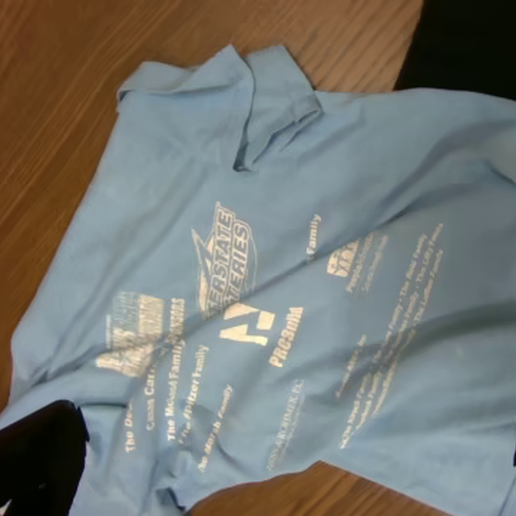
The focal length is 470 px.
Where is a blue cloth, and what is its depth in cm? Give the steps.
Position in the image: (360, 270)
Edges: (377, 95), (377, 480)
Size in the image = 480 - 95 = 385 px
Real size ≈ 32.0 cm
Distance from the camera = focal length · real size / size in the image = 470 · 32.0 / 385 = 39.1 cm
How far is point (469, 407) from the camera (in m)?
0.373
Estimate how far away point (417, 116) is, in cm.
34.4
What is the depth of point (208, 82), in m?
0.348
